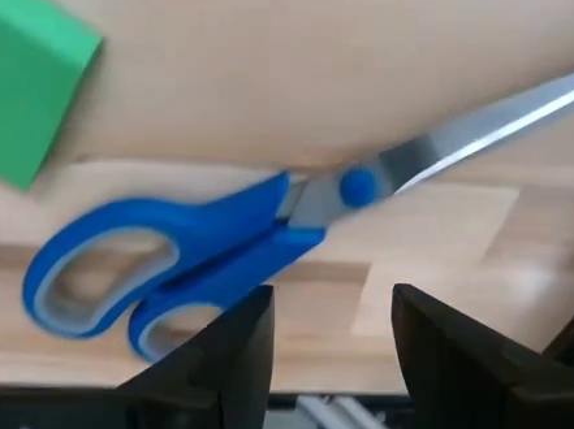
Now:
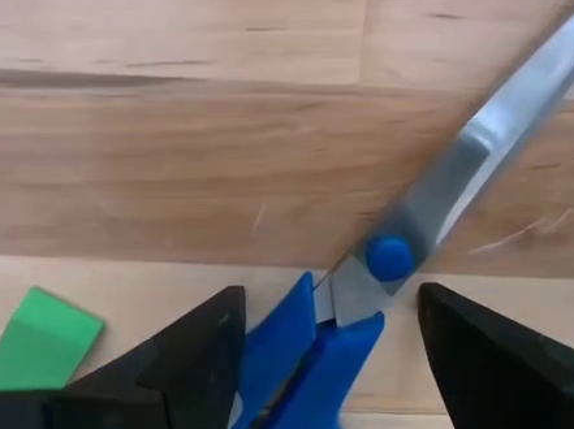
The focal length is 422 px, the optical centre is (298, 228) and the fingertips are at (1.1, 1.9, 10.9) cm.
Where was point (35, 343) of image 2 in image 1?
[22, 55]
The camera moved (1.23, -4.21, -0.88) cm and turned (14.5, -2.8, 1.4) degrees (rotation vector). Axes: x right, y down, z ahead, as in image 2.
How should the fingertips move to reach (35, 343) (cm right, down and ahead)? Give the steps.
Same point in image 1: (22, 55)
Lens distortion: small
With the camera's turn undone = (22, 55) rotated by (-14.5, 2.8, -1.4) degrees = (64, 179)
Shift in y = 179 − 343 = -164 px
Pixels from centre = 179 − 228 = -49 px
Depth = (focal length × move down − pixels from centre × move ahead) / shift = (422 × (-4.21) − (-49) × (-0.88)) / (-164) = (-1776.62 − 43.12) / (-164) = -1819.74 / (-164) = 11.1 cm
Right of the camera = (x − centre x) × depth / focal length = (35 − 298) × 11.1 / 422 = -6.9 cm
Down from the camera = (y − centre y) × depth / focal length = (343 − 228) × 11.1 / 422 = 3.0 cm
From the fingertips = (right, down, depth) − fingertips = (-6.9, 3.0, 11.1) − (1.1, 1.9, 10.9) = (-8.0, 1.1, 0.2) cm
Is that point where the fingertips would close? no
